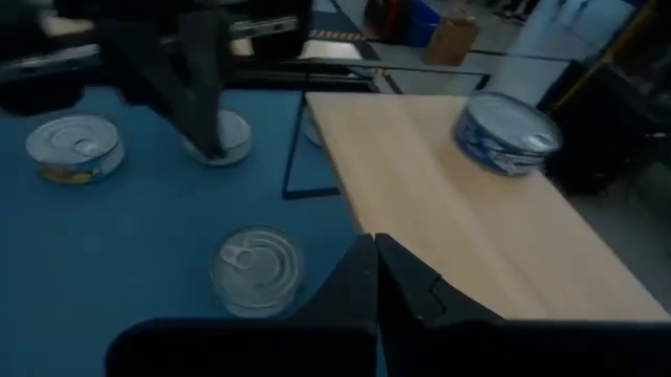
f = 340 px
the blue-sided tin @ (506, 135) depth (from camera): 27.7 centimeters
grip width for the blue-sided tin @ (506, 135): 7.7 centimeters
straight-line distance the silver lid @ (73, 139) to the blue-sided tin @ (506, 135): 42.5 centimeters
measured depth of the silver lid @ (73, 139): 35.5 centimeters
